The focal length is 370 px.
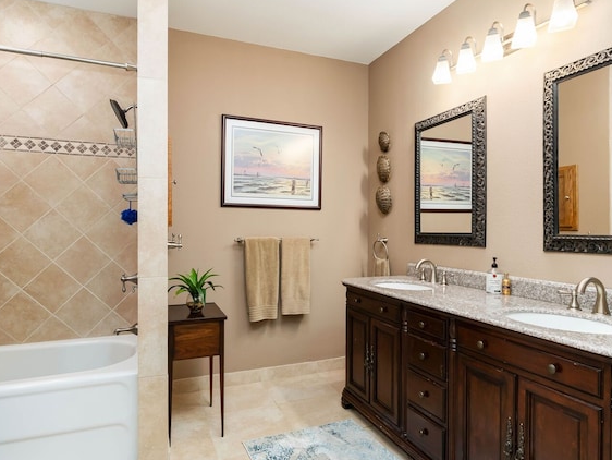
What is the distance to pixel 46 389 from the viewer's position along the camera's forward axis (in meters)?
1.83

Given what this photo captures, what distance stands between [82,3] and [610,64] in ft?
10.1

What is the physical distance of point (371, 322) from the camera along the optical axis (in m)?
2.33

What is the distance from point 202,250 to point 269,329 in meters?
0.87

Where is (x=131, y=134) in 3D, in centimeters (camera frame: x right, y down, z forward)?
(-112, -61, 238)

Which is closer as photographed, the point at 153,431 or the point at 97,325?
the point at 153,431

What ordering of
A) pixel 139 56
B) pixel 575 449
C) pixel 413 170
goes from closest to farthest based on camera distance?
pixel 575 449 < pixel 139 56 < pixel 413 170

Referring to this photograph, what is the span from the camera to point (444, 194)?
2569 millimetres

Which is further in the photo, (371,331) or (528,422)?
(371,331)

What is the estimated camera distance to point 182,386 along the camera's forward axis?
2.82 metres

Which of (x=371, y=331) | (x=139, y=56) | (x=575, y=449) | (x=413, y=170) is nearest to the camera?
(x=575, y=449)

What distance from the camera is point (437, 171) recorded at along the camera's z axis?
2.63 metres

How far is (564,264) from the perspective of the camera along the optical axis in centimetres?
181

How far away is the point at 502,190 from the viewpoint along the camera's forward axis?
7.01 ft

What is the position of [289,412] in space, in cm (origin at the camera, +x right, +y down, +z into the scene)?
(-12, 125, 254)

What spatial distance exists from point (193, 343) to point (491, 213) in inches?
75.8

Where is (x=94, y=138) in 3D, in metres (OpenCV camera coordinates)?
(-1.50, -0.64, 2.64)

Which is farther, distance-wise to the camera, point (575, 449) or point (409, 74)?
point (409, 74)

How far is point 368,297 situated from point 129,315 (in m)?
1.75

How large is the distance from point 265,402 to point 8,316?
5.99ft

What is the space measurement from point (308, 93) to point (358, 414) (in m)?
2.56

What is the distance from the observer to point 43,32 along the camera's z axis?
2.54m

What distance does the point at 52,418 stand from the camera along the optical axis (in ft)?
6.03
